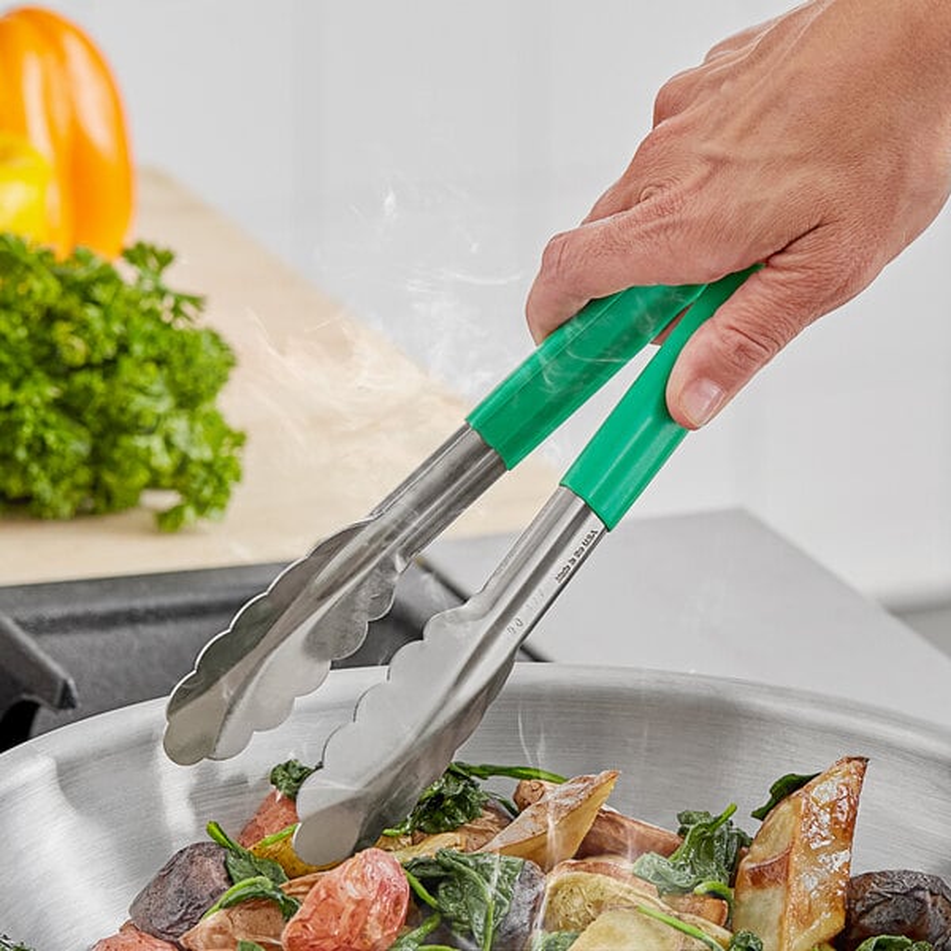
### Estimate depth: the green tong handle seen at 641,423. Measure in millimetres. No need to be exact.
732 millimeters

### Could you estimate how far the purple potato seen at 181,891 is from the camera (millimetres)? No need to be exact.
754 millimeters

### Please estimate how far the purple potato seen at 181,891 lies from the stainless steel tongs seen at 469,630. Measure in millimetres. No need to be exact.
119 millimeters

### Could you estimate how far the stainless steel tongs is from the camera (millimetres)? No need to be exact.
722 millimeters

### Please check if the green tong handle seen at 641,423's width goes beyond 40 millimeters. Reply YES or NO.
NO

